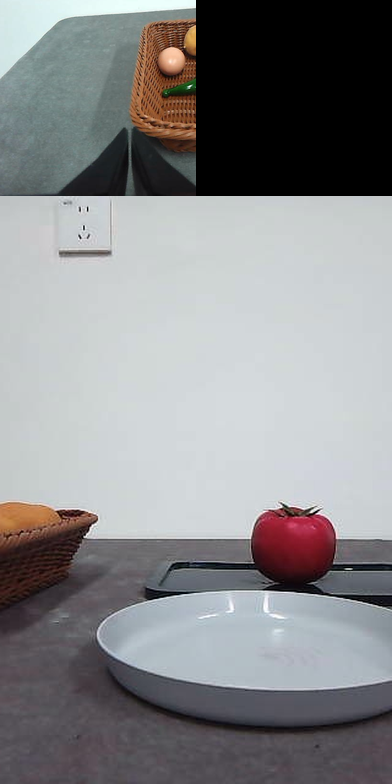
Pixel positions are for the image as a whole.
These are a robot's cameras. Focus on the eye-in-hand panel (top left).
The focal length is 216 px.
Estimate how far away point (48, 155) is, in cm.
25.7
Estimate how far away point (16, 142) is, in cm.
27.8
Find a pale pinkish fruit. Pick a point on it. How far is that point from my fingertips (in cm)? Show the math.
Where the fingertips would meet: at (131, 133), depth ≈ 12.3 cm
Pale pinkish fruit: at (172, 60), depth ≈ 33.2 cm
Ahead = object depth - fingertip depth = 33.2 - 12.3 = 20.9 cm
Right of the fingertips ≈ 6.3 cm
Down from the fingertips ≈ -6.2 cm
Distance = √(ahead² + right² + down²) = √(20.9² + 6.3² + (-6.2)²) = 22.7 cm
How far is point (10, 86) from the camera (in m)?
0.39
